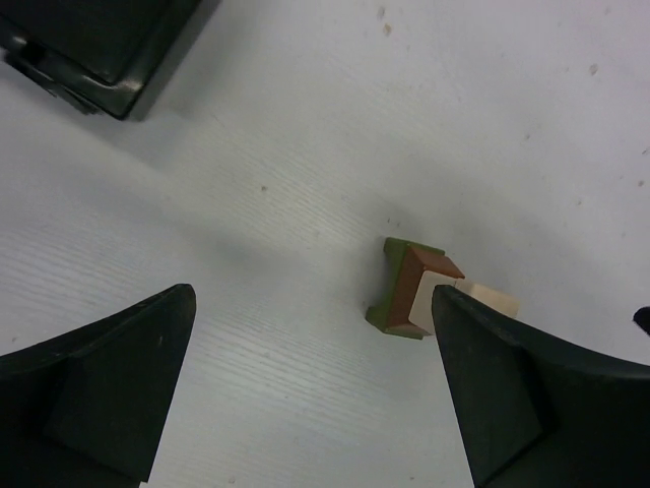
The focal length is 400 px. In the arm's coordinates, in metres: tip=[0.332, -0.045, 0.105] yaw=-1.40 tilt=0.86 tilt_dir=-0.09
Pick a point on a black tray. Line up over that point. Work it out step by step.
Black tray: pixel (102, 51)
Where the gripper would land: (267, 281)
Gap right in the picture ≈ -0.074 m
Gap up in the picture ≈ 0.096 m
Picture right, in the arm's axes = (cos(yaw), sin(yaw)) = (cos(-1.40), sin(-1.40)) = (0.170, -0.985)
Picture up, in the arm's axes = (-sin(yaw), cos(yaw)) = (0.985, 0.170)
Move = gap right * picture right + gap up * picture up = -0.074 * (0.170, -0.985) + 0.096 * (0.985, 0.170) = (0.082, 0.089) m
Goal = tip + move = (0.332, -0.045) + (0.082, 0.089) = (0.414, 0.044) m
Distance to move = sqrt(0.082^2 + 0.089^2) = 0.121 m
Lined up before moving (within 0.02 m)? 0.121 >= 0.02, so no
